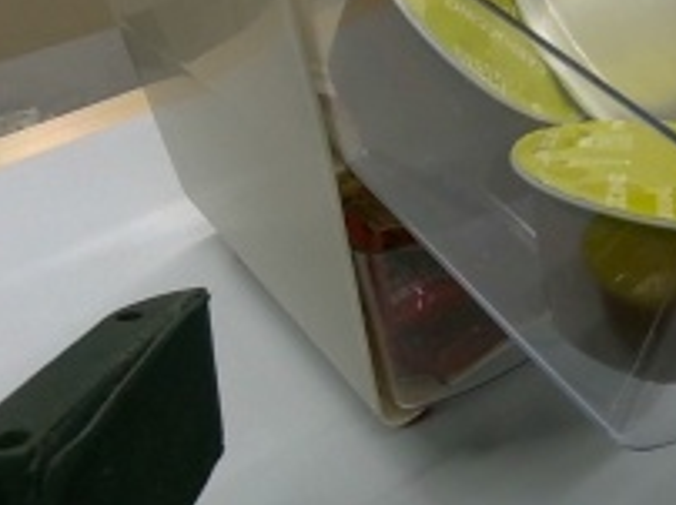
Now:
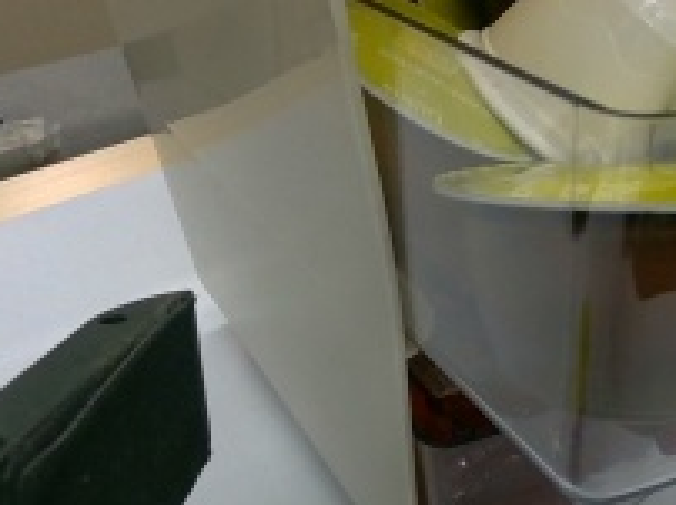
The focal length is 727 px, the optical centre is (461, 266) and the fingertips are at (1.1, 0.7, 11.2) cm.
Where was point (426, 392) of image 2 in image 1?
[366, 223]
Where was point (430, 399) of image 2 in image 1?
[368, 228]
